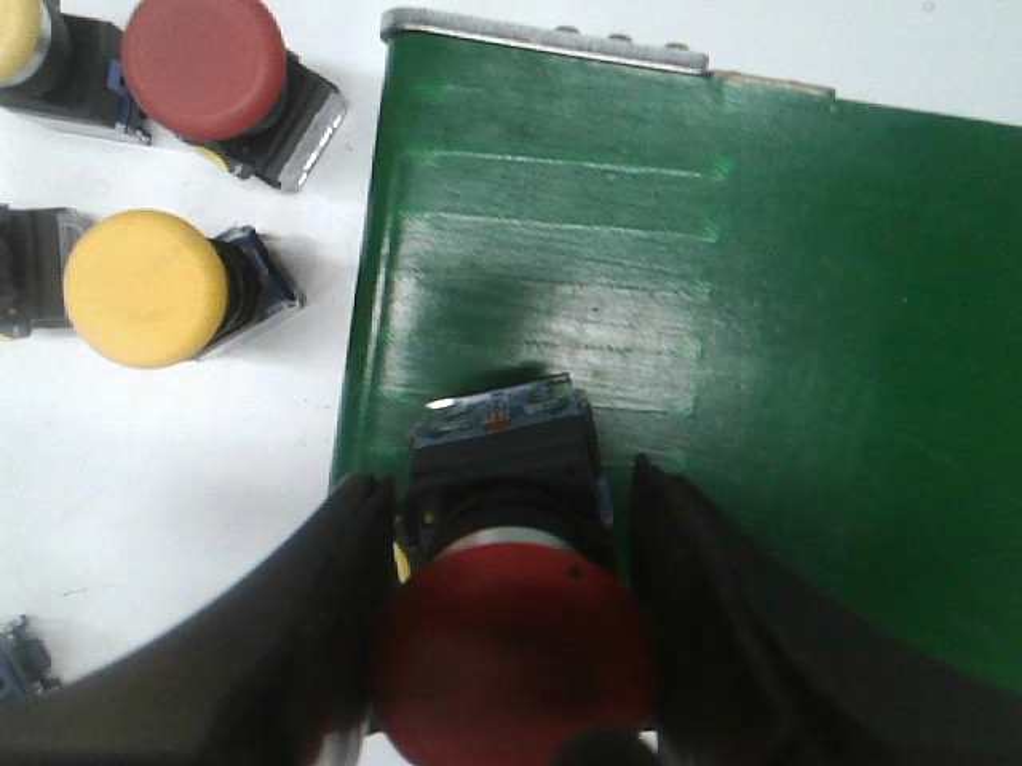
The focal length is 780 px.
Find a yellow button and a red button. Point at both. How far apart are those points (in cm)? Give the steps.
Yellow button: at (144, 280), depth ≈ 18.9 cm
Red button: at (203, 59), depth ≈ 18.7 cm
Difference in the image plane ≈ 5.4 cm
Depth difference = 18.9 - 18.7 = 0.2 cm
Straight-line distance = √(difference in the image plane² + depth difference²) = √(5.4² + 0.2²) = 5.4 cm
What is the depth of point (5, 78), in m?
0.194
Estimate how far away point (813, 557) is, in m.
0.199
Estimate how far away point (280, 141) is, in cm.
22.7
